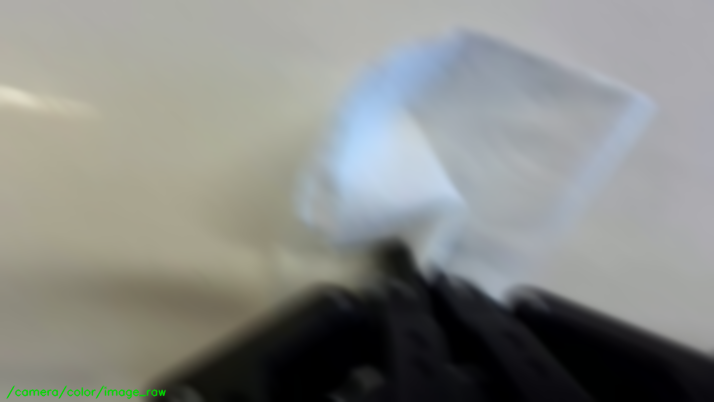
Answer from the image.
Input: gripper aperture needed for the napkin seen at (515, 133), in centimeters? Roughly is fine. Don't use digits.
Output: ten centimetres
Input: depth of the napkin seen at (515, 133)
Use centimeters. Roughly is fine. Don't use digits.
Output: sixteen centimetres
